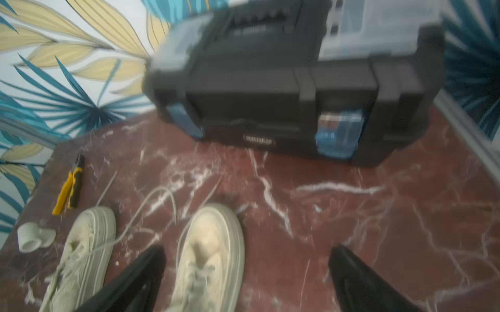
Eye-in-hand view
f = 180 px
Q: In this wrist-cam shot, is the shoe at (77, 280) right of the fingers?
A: no
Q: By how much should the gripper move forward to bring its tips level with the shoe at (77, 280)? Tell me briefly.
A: It's 12.4 cm.
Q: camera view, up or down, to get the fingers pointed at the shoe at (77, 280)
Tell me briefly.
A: I'd say down.
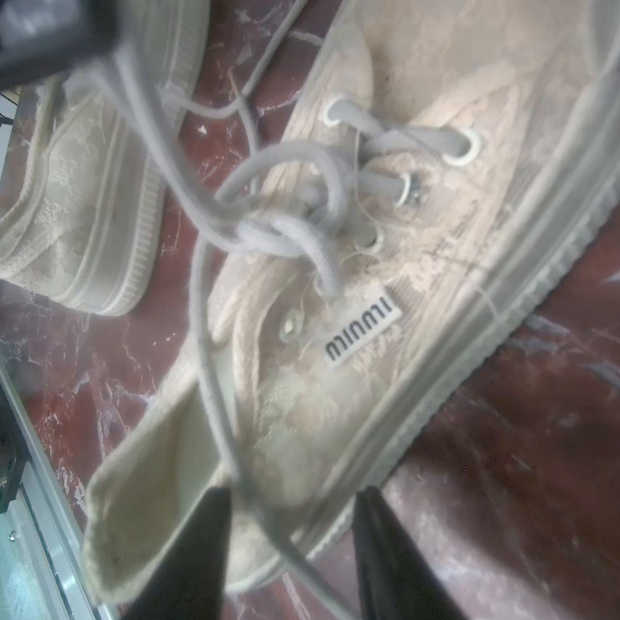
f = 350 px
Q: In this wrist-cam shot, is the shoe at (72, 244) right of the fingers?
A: no
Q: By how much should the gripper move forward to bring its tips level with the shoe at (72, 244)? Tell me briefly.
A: It's 13.9 cm.
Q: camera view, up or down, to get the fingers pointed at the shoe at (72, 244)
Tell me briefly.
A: I'd say up.
